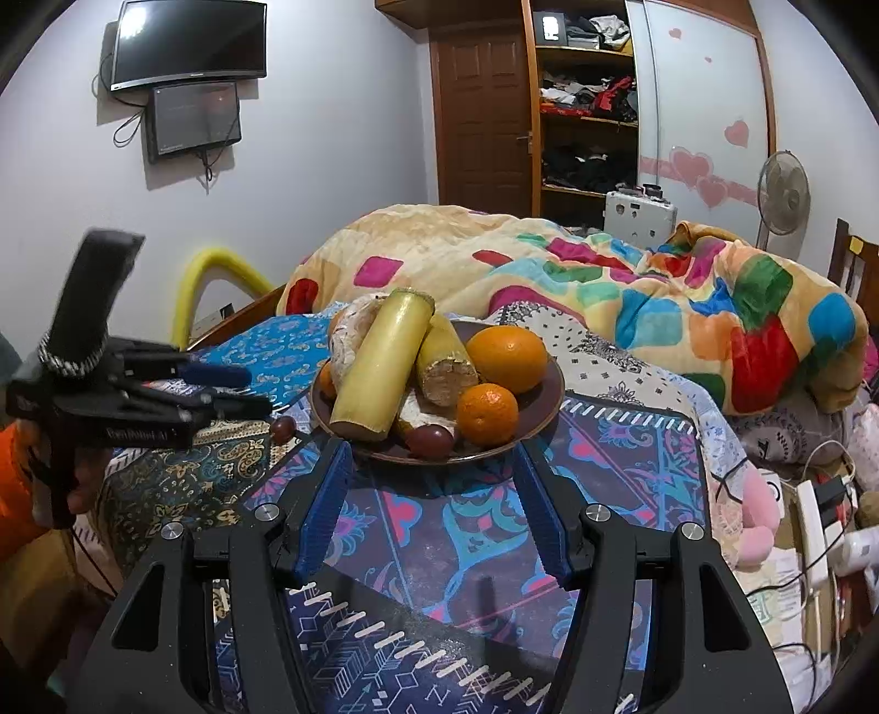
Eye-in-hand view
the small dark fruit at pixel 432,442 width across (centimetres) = 1.9
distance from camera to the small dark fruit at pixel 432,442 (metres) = 0.179
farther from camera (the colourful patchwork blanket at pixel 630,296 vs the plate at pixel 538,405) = colourful patchwork blanket
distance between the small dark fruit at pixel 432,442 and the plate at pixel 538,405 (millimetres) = 92
